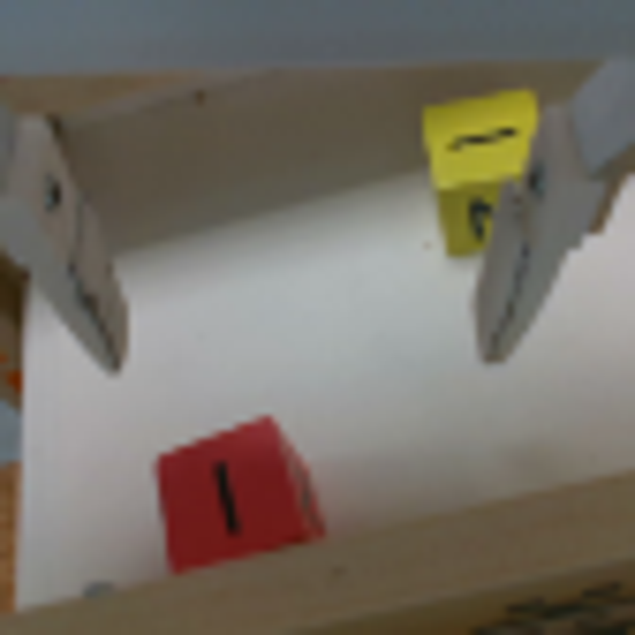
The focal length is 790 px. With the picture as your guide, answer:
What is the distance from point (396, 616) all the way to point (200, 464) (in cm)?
7.3

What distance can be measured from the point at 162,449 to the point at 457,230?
0.12 meters

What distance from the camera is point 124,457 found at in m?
0.25

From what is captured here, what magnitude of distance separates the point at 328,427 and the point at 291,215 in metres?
0.08

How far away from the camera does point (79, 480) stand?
0.25 meters

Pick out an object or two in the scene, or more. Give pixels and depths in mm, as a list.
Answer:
- small yellow cube [480,147]: 234 mm

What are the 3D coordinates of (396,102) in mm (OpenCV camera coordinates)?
(27, -82, 300)

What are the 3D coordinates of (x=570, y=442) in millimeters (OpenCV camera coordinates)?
(68, 34, 222)

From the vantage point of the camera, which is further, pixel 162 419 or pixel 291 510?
pixel 162 419

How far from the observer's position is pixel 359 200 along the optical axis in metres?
0.28

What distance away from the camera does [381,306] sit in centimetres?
25.7

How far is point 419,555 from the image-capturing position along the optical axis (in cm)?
15.3

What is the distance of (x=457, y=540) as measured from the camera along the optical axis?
15.2 centimetres

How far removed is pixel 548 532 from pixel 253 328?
13.7cm

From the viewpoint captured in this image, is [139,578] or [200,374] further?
[200,374]

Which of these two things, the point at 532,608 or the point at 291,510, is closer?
the point at 532,608

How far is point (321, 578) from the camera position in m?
0.15

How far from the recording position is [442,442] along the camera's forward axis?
0.755 feet
